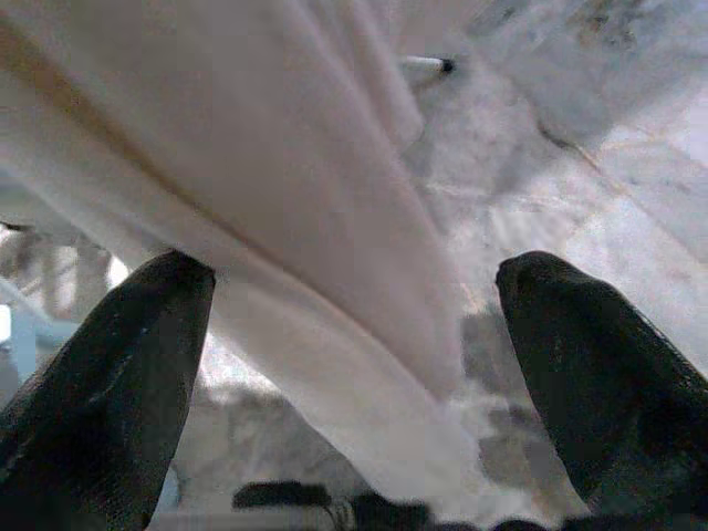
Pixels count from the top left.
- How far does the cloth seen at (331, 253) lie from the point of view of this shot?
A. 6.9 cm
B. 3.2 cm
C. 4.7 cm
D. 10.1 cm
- D.
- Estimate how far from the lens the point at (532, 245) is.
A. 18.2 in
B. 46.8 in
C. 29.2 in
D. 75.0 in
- C.
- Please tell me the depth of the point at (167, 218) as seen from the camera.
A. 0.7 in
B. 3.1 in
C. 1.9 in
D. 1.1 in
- B.
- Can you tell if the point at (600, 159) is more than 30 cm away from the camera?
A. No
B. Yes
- B.
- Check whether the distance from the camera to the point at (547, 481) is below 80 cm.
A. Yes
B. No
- A.
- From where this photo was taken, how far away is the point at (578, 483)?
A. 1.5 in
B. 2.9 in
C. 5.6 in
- B.
